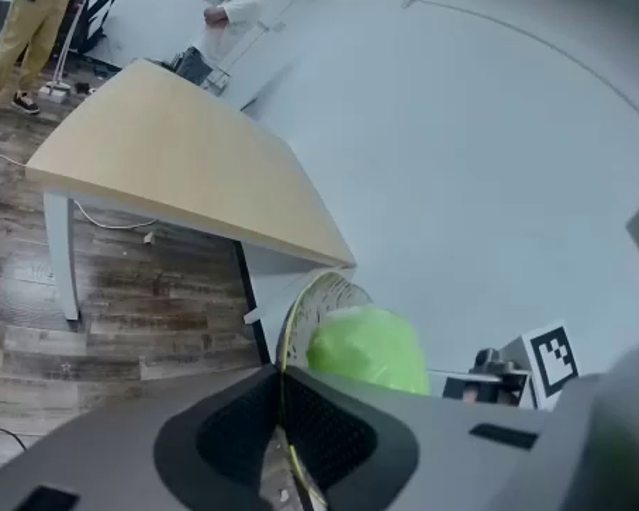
**Question:** Need the camera-distance difference: point column 359, row 78 minus the table at pixel column 176, row 168. Tell me briefly.
**Answer:** Estimated 691 mm.

**Question:** How far do you reckon point column 120, row 392 is from the table at pixel column 176, row 168? Tell me briefly.
**Answer:** It comes to 851 mm.

**Question:** Between point column 310, row 176 and point column 282, row 266, how far is it? Tell me briefly.
**Answer:** I'd say 530 mm.

**Question:** How far would I have to move to get from point column 435, row 363 to point column 359, row 78 in a straight line? Tell me briefly.
**Answer:** It's about 1488 mm.

**Question:** Give me the range from the camera to point column 435, row 363. Tell me briefly.
**Answer:** Roughly 664 mm.

**Question:** How far are point column 241, row 75 and point column 386, row 185 from each other? Tell me briefly.
**Answer:** It's about 2623 mm.

**Question:** At what distance from the camera does point column 120, row 392 appear? Tell me briefly.
**Answer:** It's 495 mm away.

